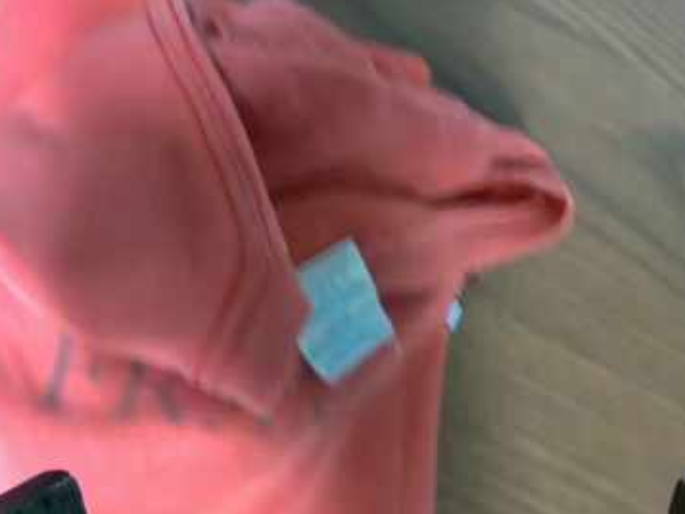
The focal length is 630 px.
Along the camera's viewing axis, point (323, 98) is 19.5 cm out.
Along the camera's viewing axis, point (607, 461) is 29.2 cm out.
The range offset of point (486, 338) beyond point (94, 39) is 10.3 cm.
